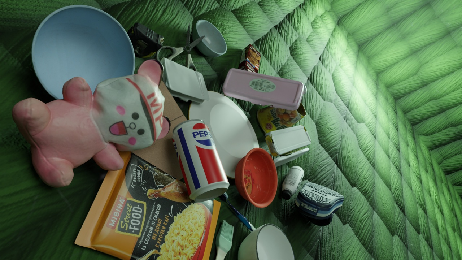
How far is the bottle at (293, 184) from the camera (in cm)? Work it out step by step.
Endpoints: (299, 166), (284, 199)
Real span ≈ 9.3 cm
Span in pixels = √((299 − 284)² + (199 − 166)²) = 36 px
Focal length ≈ 330 px
Depth = focal length × real span / span in pixels = 330 × 9.3 / 36 = 85.3 cm
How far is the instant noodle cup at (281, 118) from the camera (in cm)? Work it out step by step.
Endpoints: (258, 122), (304, 108)
Real span ≈ 13.4 cm
Span in pixels = √((304 − 258)² + (122 − 108)²) = 48 px
Depth = focal length × real span / span in pixels = 330 × 13.4 / 48 = 92.1 cm
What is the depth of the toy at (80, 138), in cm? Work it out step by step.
Endpoints: (12, 119), (161, 74)
Real span ≈ 22.4 cm
Span in pixels = √((161 − 12)² + (119 − 74)²) = 156 px
Depth = focal length × real span / span in pixels = 330 × 22.4 / 156 = 47.4 cm
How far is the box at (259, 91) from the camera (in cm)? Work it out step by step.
Endpoints: (223, 82), (302, 98)
Real span ≈ 20.7 cm
Span in pixels = √((302 − 223)² + (98 − 82)²) = 81 px
Depth = focal length × real span / span in pixels = 330 × 20.7 / 81 = 84.3 cm
